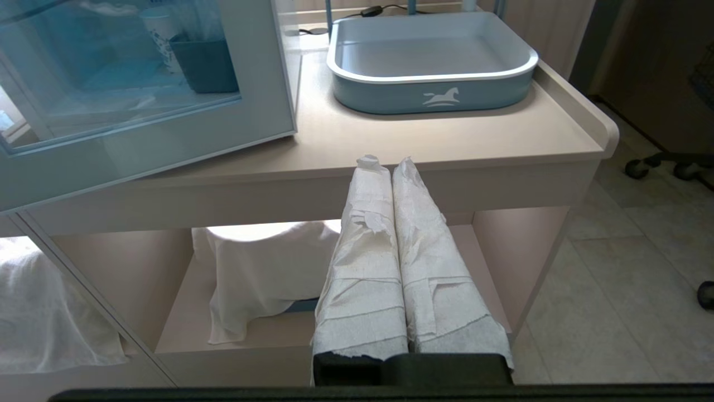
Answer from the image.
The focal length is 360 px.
The photo places pixel <125, 56> at a depth of 65.3 cm.
The photo places pixel <688, 181> at a depth of 173.1 cm.
The photo places pixel <393, 79> at a depth of 54.1 cm.
The photo places pixel <109, 223> at a depth of 54.0 cm.
The photo places pixel <107, 281> at a depth of 69.1 cm.
The photo places pixel <632, 331> at a depth of 123.9 cm.
Pixel <107, 281> and pixel <632, 331> are 156.4 cm apart.
The z-distance from the camera to pixel <615, 334> is 123.0 cm.
